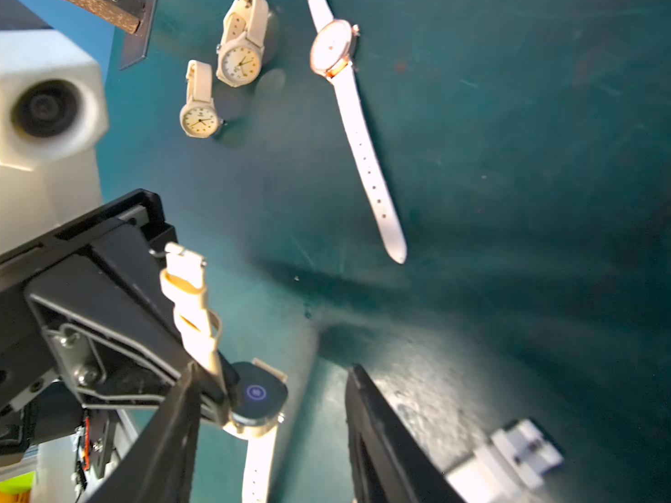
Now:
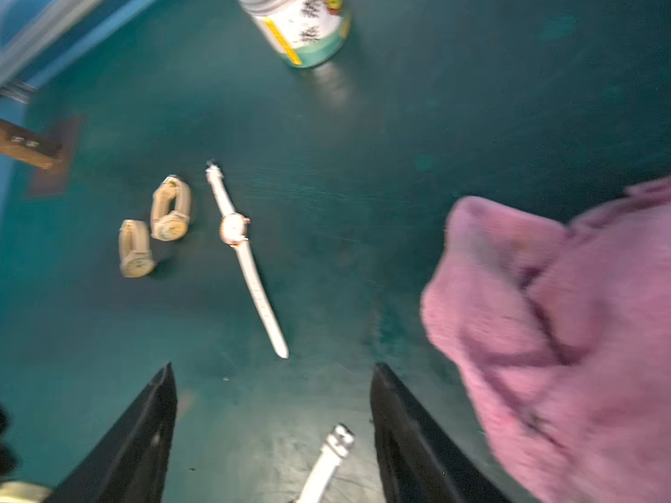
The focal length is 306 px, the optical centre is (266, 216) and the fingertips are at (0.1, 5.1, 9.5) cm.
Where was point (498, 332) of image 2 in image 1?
out of view
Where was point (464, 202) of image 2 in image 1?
out of view
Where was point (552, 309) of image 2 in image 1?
out of view
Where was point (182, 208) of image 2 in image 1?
[256, 30]
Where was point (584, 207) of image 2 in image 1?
out of view
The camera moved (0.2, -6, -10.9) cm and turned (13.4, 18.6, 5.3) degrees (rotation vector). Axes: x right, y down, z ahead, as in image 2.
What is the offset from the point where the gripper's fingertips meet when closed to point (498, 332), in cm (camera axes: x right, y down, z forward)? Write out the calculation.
Same point in image 1: out of view, so can't triangulate
Estimated depth ≈ 16.0 cm
Right of the camera ≈ 12.2 cm
Down from the camera ≈ 5.7 cm
From the fingertips = (right, down, depth) − fingertips = (12.2, 5.7, 16.0) − (0.1, 5.1, 9.5) = (12.1, 0.6, 6.5) cm
Between the fingers? no
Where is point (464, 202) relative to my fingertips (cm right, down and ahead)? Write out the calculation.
Same point in image 1: out of view, so can't triangulate
Estimated depth ≈ 20.6 cm
Right of the camera = (x − centre x) × depth / focal length = (464 − 266) × 20.6 / 306 = 13.3 cm
Down from the camera = (y − centre y) × depth / focal length = (202 − 216) × 20.6 / 306 = -0.9 cm
From the fingertips = (right, down, depth) − fingertips = (13.3, -0.9, 20.6) − (0.1, 5.1, 9.5) = (13.2, -6.0, 11.1) cm
Between the fingers? no
